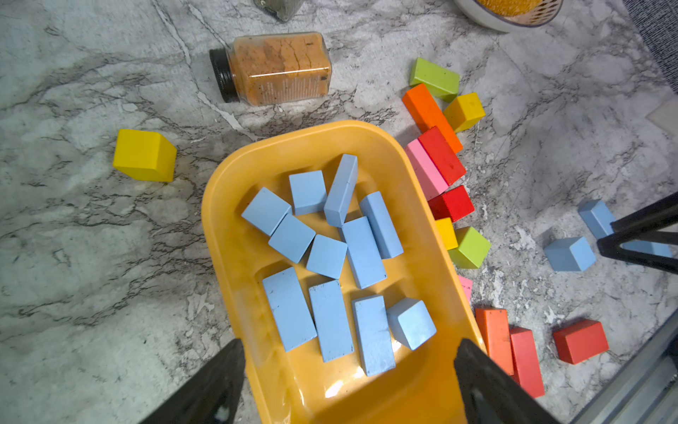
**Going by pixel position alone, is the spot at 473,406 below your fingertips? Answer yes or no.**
yes

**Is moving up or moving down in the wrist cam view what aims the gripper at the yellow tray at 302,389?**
down

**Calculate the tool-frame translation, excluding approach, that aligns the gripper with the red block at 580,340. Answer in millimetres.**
262 millimetres to the right, 148 millimetres down

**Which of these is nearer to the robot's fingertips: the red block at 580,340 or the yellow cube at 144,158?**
the yellow cube

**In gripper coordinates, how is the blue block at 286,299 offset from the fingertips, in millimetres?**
51 millimetres to the left, 62 millimetres down, 88 millimetres forward

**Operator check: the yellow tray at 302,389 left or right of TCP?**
left

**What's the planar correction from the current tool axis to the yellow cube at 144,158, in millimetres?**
158 millimetres to the left, 42 millimetres up

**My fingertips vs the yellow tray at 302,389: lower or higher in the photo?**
higher

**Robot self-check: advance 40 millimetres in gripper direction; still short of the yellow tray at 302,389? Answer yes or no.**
yes

